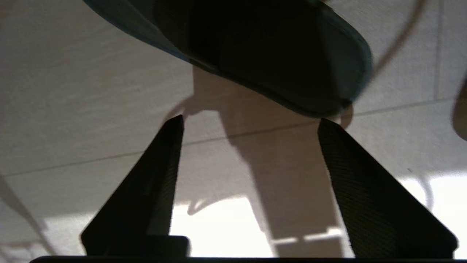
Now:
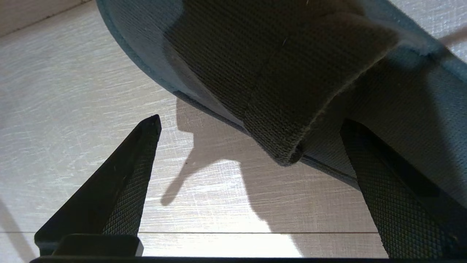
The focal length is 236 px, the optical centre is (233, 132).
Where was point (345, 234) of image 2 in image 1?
[257, 135]
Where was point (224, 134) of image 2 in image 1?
[163, 65]
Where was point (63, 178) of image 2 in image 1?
[38, 120]
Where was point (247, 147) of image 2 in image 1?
[181, 74]
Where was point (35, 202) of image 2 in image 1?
[15, 146]
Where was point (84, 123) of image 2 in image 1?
[52, 68]
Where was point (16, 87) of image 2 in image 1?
out of view
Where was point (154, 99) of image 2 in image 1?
[107, 42]
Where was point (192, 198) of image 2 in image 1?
[146, 121]
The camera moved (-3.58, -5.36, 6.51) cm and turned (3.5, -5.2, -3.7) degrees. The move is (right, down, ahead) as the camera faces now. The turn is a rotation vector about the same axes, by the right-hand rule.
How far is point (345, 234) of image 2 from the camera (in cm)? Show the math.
Same point in image 1: (257, 135)
Lens distortion: small
Without the rotation = (257, 135) rotated by (-3.5, 5.2, 3.7) degrees = (278, 152)
Parallax in y = 152 - 234 = -82 px
Pixels from centre = 152 - 132 = 20 px
Depth = (focal length · move down - pixels from centre · move ahead) / parallax = (236 · (-5.36) - 20 · 6.51) / (-82) = (-1264.96 - 130.2) / (-82) = -1395.16 / (-82) = 17.0 cm
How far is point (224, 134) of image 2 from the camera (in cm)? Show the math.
Same point in image 1: (163, 65)
Lens distortion: small
Without the rotation = (163, 65) rotated by (-3.5, 5.2, 3.7) degrees = (190, 78)
Parallax in y = 78 - 134 = -56 px
Pixels from centre = 78 - 132 = -54 px
Depth = (focal length · move down - pixels from centre · move ahead) / parallax = (236 · (-5.36) - (-54) · 6.51) / (-56) = (-1264.96 - (-351.54)) / (-56) = -913.42 / (-56) = 16.3 cm
